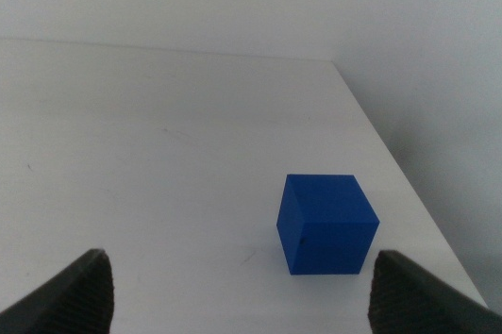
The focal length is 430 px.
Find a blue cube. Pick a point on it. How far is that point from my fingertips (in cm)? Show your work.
Where the fingertips would meet: at (245, 276), depth ≈ 11.9 cm
Blue cube: at (327, 224), depth ≈ 27.1 cm
Forward = object depth − fingertip depth = 27.1 − 11.9 = 15.2 cm
Right of the fingertips ≈ 6.1 cm
Down from the fingertips ≈ 0.7 cm
Distance = √(forward² + right² + down²) = √(15.2² + 6.1² + 0.7²) = 16.4 cm
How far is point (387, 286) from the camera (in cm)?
10.8
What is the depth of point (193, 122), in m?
0.461
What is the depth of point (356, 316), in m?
0.281
